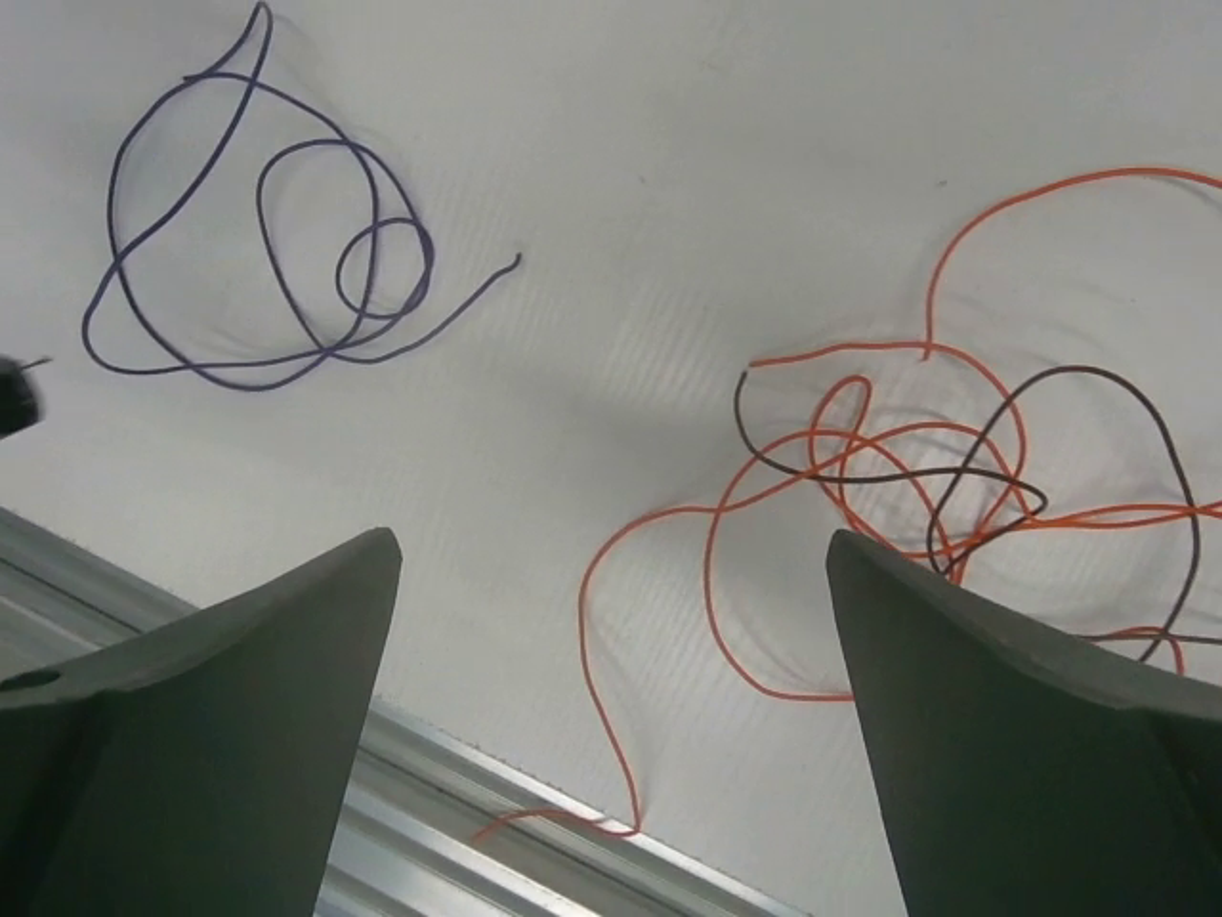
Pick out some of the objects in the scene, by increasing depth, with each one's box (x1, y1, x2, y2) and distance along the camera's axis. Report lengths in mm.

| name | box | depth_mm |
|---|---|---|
| red wire | [474, 166, 1222, 842] | 266 |
| black wire | [80, 2, 521, 392] | 282 |

